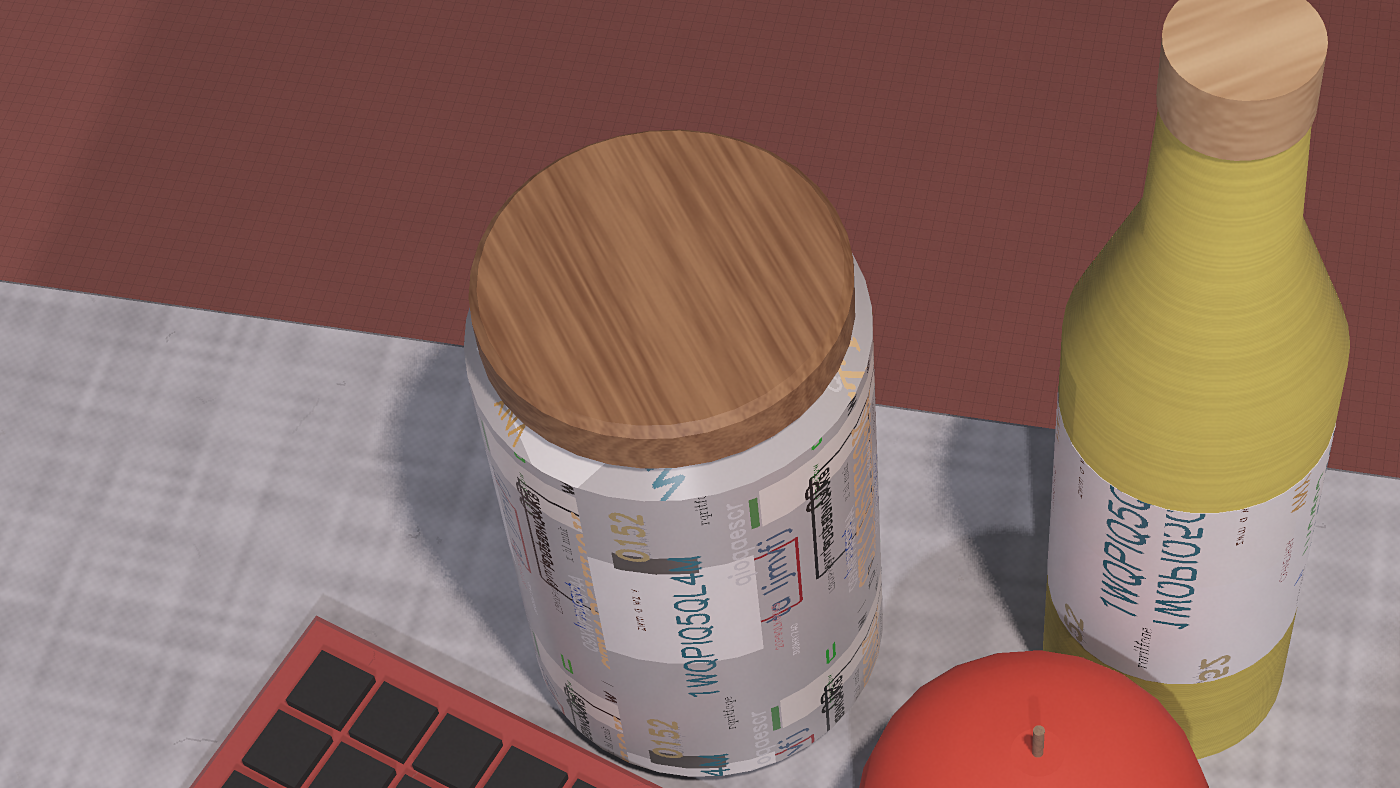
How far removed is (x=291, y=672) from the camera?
696 millimetres

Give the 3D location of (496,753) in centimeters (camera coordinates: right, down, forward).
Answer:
(-5.0, 8.8, 67.8)

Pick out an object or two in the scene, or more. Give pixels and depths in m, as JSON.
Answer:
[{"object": "jar", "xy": [683, 446], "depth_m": 0.567}]

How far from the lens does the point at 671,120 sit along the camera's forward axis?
1.905 m

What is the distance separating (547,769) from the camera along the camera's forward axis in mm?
672

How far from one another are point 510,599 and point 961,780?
0.532ft

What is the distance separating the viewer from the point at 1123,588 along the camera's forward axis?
2.036ft

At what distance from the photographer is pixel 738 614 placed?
2.029 ft

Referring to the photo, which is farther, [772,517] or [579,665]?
[579,665]

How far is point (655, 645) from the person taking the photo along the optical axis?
62.8 centimetres

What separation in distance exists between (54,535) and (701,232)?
0.791ft

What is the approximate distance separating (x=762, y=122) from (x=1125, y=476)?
1330 millimetres

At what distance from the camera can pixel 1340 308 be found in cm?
57.7

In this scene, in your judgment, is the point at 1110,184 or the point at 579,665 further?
the point at 1110,184

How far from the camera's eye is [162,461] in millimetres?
753

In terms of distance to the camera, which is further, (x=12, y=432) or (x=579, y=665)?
(x=12, y=432)

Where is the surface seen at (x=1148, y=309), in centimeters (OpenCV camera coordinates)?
(9.0, -1.7, 55.4)

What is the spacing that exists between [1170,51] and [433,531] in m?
0.293
